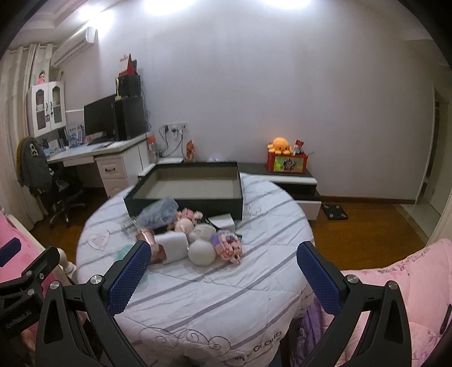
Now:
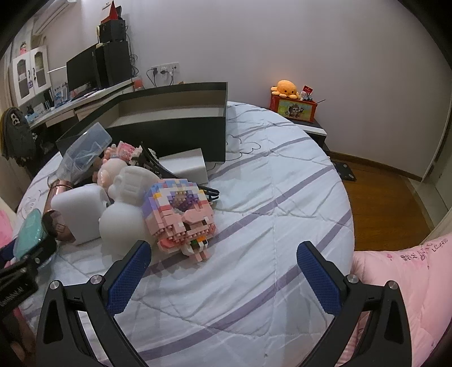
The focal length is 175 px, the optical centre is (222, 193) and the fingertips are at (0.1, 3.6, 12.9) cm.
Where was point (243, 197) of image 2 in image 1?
[253, 238]
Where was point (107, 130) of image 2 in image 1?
[175, 200]
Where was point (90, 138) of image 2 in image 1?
[167, 205]
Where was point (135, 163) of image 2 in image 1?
[198, 221]
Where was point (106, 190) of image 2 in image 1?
[187, 234]
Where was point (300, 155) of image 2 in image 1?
[283, 213]
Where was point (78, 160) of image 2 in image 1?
[164, 217]
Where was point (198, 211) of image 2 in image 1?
[236, 243]
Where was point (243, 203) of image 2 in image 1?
[253, 240]
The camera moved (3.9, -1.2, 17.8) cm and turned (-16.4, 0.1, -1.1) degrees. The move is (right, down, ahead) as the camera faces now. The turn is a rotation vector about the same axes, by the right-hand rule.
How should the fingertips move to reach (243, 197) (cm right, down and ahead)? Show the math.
Same point in image 1: (253, 238)
Lens distortion: small
With the camera's turn undone = (253, 238) rotated by (16.4, -0.1, 1.1) degrees = (251, 188)
Disparity in y = 188 − 197 = -9 px, too small to triangulate
Estimated depth ≈ 16.3 cm
Right of the camera = (x − centre x) × depth / focal length = (243 − 222) × 16.3 / 175 = 2.0 cm
Down from the camera = (y − centre y) × depth / focal length = (197 − 193) × 16.3 / 175 = 0.4 cm
Offset = (right, down, depth) − fingertips = (2.0, 0.4, 16.3) − (0.1, 3.6, 12.9) = (1.9, -3.2, 3.4) cm
If I closed now, would that point be between the fingertips? no
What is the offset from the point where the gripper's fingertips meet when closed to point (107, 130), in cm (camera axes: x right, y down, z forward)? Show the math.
Same point in image 1: (175, 200)
Lens distortion: too large to triangulate
Estimated depth ≈ 17.3 cm
Right of the camera ≈ -14.5 cm
Down from the camera ≈ -8.0 cm
Offset = (right, down, depth) − fingertips = (-14.5, -8.0, 17.3) − (0.1, 3.6, 12.9) = (-14.6, -11.6, 4.4) cm
If I closed now, would that point be between the fingertips? no
